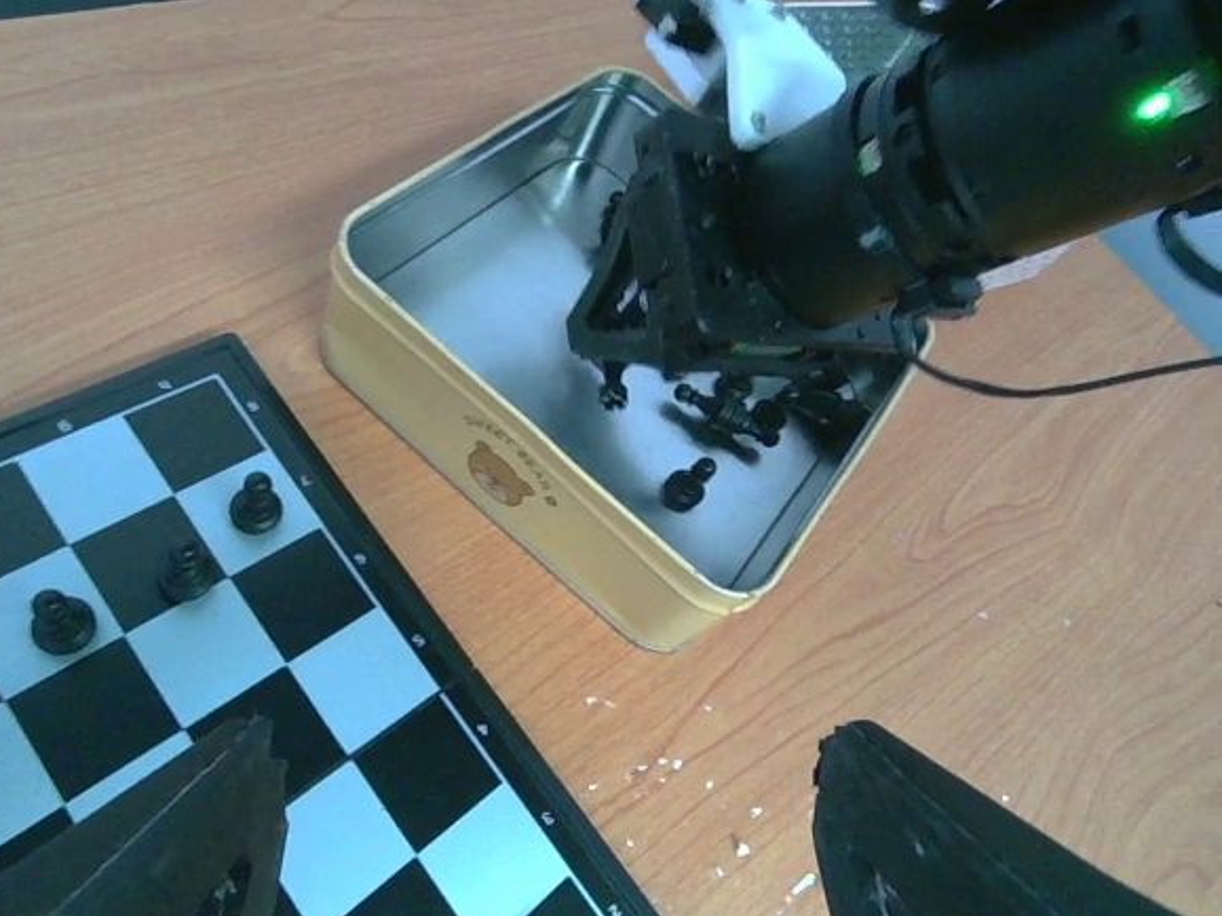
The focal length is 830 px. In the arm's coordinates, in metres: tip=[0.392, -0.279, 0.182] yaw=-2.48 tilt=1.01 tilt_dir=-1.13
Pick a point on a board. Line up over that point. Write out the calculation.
Board: pixel (442, 853)
Where the gripper would land: (368, 881)
Gap right in the picture ≈ 0.020 m
Gap up in the picture ≈ 0.007 m
Picture right, in the arm's axes = (cos(yaw), sin(yaw)) = (cos(-2.48), sin(-2.48)) = (-0.789, -0.614)
Picture up, in the arm's axes = (-sin(yaw), cos(yaw)) = (0.614, -0.789)
Move = gap right × picture right + gap up × picture up = 0.020 × (-0.789, -0.614) + 0.007 × (0.614, -0.789) = (-0.011, -0.018) m
New position = tip + move = (0.392, -0.279) + (-0.011, -0.018) = (0.381, -0.297) m
Length of the move = √((-0.011)² + (-0.018)²) = 0.021 m
Lined up before moving (within 0.02 m)? 0.021 ≥ 0.02, so no
